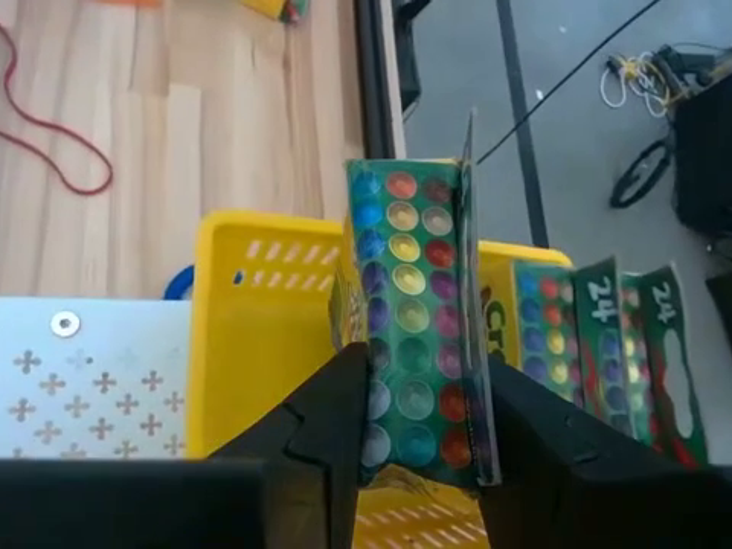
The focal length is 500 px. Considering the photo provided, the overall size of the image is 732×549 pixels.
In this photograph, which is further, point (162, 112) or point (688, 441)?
point (162, 112)

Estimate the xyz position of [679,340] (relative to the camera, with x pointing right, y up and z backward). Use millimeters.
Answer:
(95, -20, -147)

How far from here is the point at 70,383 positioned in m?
0.172

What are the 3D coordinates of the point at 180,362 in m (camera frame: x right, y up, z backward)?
(-0.070, -0.033, -0.187)

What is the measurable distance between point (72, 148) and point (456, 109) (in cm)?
148.8

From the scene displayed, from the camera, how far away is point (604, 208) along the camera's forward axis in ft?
5.986

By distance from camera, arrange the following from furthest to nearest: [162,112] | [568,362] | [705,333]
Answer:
[705,333]
[162,112]
[568,362]

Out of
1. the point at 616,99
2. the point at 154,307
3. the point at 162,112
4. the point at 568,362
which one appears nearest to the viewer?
the point at 568,362

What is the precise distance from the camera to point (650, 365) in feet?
0.498

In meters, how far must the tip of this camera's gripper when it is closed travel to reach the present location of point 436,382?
0.019

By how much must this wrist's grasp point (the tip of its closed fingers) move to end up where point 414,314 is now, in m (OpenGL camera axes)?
(-0.003, 0.011, 0.014)

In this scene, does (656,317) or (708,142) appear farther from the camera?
(708,142)

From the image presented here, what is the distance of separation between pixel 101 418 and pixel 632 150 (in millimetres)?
2248

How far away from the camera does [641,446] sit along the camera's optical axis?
6.3 cm

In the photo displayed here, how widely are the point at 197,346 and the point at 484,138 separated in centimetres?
165.7

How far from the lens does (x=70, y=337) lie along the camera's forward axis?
176 millimetres

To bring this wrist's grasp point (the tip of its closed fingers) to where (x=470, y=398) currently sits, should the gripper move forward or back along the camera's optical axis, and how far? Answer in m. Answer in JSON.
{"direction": "back", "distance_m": 0.024}

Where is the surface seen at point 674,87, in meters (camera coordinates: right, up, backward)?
(1.387, 0.838, -2.171)

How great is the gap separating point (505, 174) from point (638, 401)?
160.9 centimetres

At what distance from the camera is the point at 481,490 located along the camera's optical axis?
8.3 centimetres

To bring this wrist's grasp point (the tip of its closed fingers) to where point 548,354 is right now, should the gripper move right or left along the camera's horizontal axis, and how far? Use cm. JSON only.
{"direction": "right", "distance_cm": 3.8}

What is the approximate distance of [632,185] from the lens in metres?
1.886

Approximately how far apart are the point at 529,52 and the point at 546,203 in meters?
0.642

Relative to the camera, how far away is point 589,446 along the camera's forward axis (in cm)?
6.2

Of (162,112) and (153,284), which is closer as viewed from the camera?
(153,284)

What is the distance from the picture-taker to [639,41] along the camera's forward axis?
2.251m

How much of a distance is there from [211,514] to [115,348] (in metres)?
0.167
